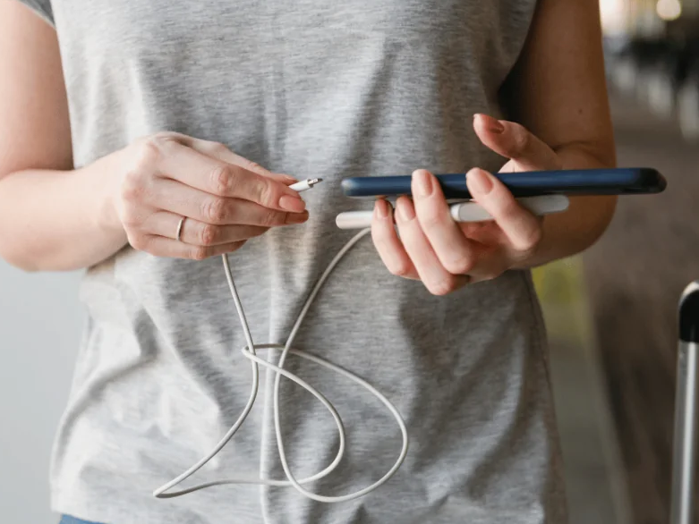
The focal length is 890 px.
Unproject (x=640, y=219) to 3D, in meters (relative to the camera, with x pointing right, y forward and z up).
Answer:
(2.01, 6.19, 0.29)

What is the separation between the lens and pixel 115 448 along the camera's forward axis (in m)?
0.73

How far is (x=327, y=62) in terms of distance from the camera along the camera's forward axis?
68 cm

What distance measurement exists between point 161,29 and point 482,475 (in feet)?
1.44

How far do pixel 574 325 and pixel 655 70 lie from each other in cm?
1002

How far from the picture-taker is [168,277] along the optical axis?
2.29 ft

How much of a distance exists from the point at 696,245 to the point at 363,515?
16.5 ft

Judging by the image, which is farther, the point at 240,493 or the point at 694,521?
the point at 694,521

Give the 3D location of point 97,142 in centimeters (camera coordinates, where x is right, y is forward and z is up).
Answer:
(-21, 73, 10)

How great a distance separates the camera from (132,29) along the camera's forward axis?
2.21 feet

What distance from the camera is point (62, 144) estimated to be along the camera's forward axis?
0.79 meters

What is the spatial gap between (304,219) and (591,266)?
4.65m

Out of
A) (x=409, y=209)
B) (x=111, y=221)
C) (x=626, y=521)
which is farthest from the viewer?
(x=626, y=521)

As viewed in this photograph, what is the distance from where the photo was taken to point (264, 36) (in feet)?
2.23

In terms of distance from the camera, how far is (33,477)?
1015 mm

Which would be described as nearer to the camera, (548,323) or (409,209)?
(409,209)

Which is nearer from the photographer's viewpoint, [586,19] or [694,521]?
[586,19]

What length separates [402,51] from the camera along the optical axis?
672 millimetres

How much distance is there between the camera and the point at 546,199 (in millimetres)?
563

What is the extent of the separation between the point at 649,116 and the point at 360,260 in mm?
12438

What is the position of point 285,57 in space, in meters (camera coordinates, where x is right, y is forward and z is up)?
(-0.05, 0.68, 0.16)

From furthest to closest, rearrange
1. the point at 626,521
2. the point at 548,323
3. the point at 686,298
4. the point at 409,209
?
the point at 548,323
the point at 626,521
the point at 686,298
the point at 409,209

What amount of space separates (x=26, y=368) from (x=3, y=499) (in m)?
0.15
